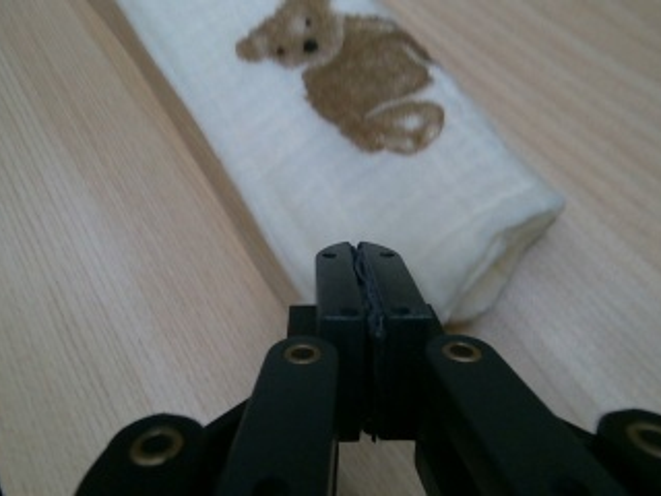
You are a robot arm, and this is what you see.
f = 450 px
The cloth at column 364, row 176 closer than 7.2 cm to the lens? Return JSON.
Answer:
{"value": false}
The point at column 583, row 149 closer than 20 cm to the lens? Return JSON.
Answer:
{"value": true}
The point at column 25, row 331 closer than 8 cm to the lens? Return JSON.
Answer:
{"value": false}
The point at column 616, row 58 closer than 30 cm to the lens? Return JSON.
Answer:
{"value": true}
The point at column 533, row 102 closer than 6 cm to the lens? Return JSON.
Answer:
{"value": false}
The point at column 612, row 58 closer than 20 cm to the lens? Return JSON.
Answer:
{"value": true}
